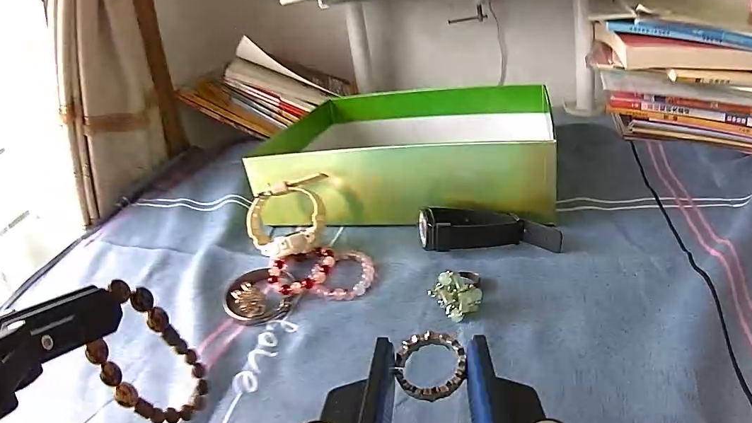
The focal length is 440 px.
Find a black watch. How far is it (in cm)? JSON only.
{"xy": [476, 228], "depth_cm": 32.0}
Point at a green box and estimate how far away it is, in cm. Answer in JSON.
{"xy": [412, 177], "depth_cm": 34.5}
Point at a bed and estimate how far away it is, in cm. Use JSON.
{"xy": [617, 276], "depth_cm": 28.4}
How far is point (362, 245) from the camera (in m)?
0.358
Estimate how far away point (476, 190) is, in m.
0.341
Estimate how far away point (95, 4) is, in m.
0.386
